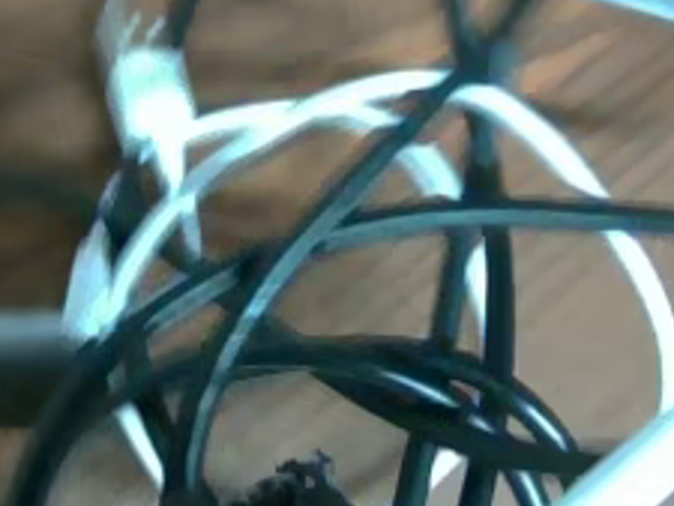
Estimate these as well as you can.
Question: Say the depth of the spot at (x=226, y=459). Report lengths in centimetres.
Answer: 19.0 centimetres, roughly.

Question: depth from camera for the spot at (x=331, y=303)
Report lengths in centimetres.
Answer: Approximately 20.1 centimetres.

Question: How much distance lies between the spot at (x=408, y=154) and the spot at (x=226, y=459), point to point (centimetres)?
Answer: It's about 7.4 centimetres.

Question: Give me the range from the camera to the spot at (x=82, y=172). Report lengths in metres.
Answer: Close to 0.189 metres.

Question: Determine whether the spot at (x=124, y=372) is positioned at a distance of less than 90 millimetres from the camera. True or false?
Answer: false

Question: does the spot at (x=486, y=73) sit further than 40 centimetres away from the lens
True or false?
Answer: false

